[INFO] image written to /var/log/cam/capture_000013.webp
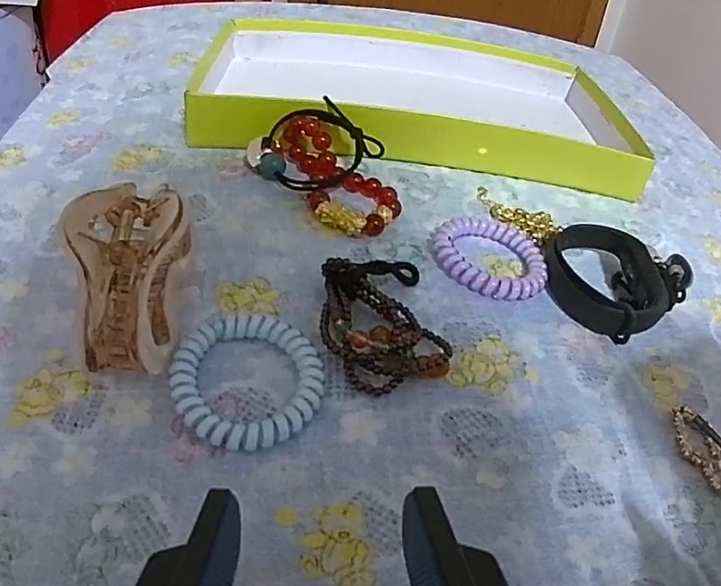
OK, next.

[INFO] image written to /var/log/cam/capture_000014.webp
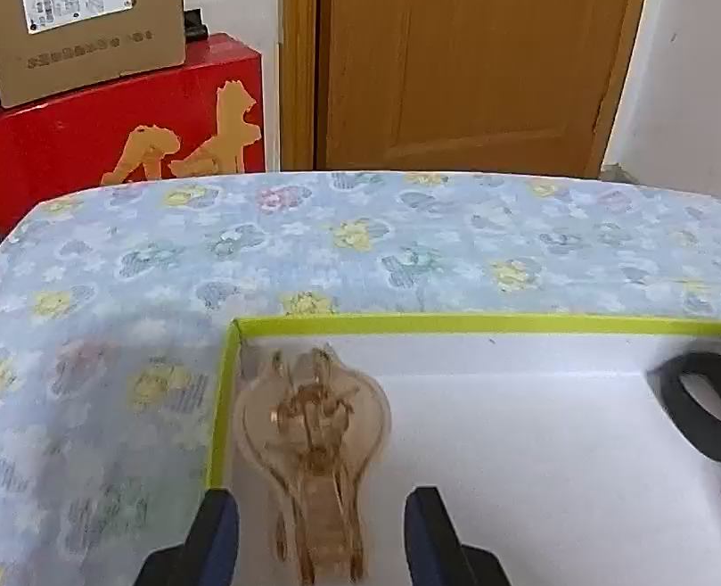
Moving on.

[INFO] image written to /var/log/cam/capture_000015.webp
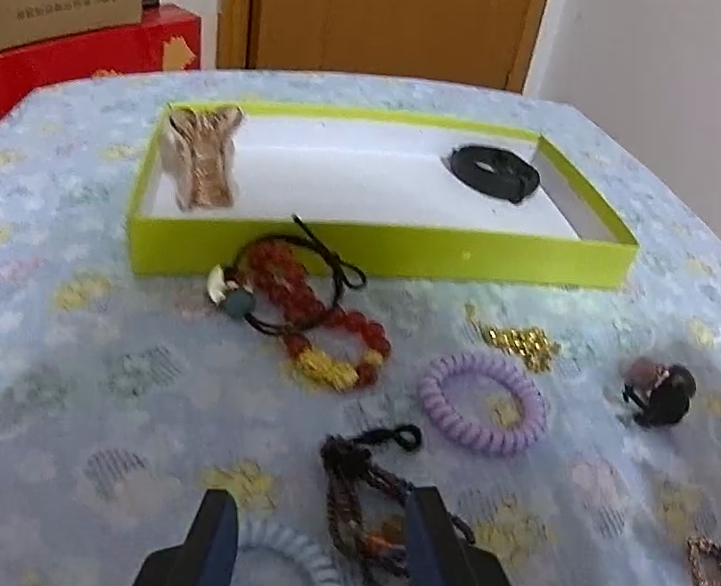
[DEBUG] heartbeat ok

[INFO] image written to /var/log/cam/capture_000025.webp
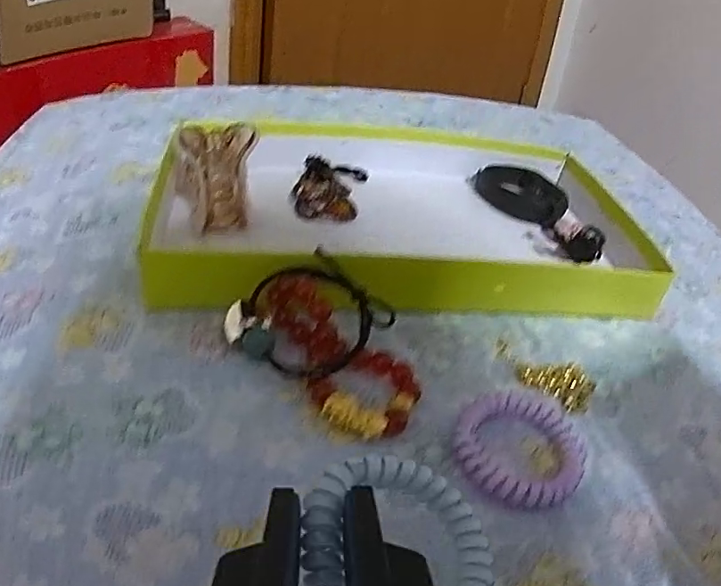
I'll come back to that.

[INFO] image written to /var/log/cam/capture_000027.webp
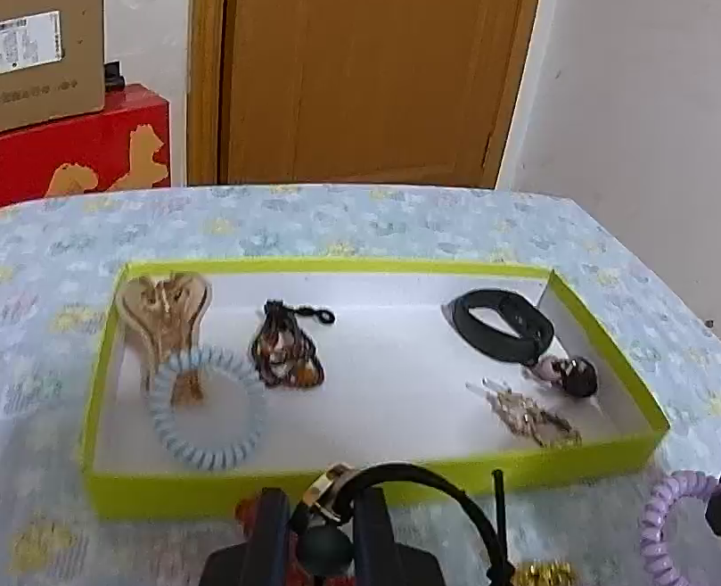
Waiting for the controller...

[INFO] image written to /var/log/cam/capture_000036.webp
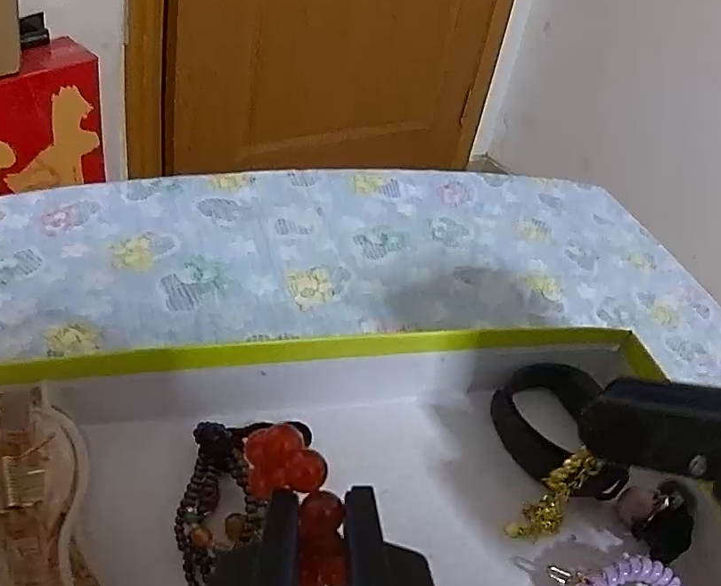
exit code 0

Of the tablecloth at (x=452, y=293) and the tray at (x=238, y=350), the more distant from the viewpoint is the tablecloth.
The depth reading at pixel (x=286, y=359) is 8 in.
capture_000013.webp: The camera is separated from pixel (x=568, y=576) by 6 in.
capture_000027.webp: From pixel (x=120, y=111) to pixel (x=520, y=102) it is 44 in.
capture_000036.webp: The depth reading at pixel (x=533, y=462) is 8 in.
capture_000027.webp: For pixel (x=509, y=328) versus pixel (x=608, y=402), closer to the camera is pixel (x=608, y=402).
